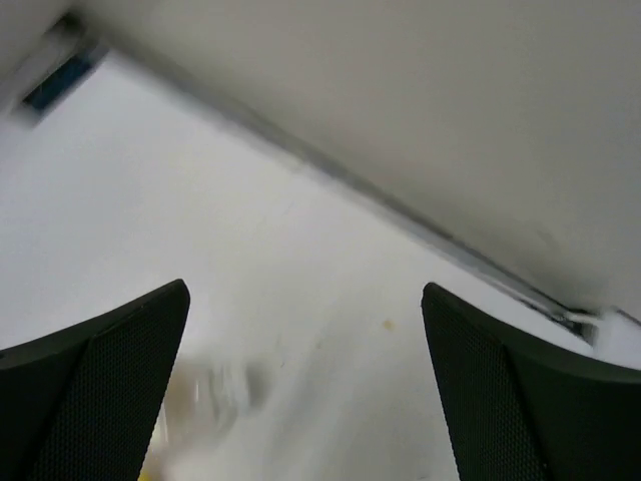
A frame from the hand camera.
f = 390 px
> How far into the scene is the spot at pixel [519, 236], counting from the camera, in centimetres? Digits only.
46
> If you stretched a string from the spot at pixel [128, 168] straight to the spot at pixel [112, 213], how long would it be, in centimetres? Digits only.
5
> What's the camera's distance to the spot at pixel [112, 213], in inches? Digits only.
15
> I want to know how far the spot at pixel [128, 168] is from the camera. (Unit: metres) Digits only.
0.39
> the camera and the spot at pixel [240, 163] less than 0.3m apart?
no
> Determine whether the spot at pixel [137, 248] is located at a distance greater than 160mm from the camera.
yes
